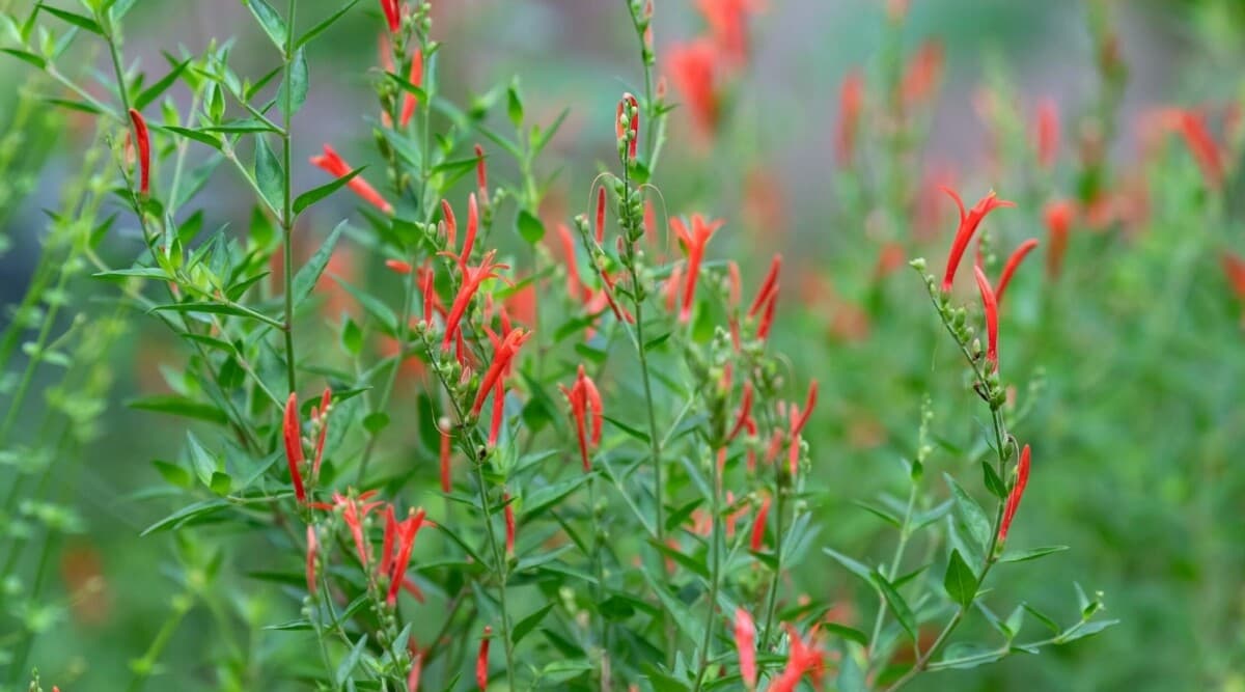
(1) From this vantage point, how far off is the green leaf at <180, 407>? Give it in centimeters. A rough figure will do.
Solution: 71 cm
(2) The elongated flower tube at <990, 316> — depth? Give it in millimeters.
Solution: 607 mm
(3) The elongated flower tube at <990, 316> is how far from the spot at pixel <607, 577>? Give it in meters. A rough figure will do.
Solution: 0.17 m
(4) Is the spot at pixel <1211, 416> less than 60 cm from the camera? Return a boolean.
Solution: False
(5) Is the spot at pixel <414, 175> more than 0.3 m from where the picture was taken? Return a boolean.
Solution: True
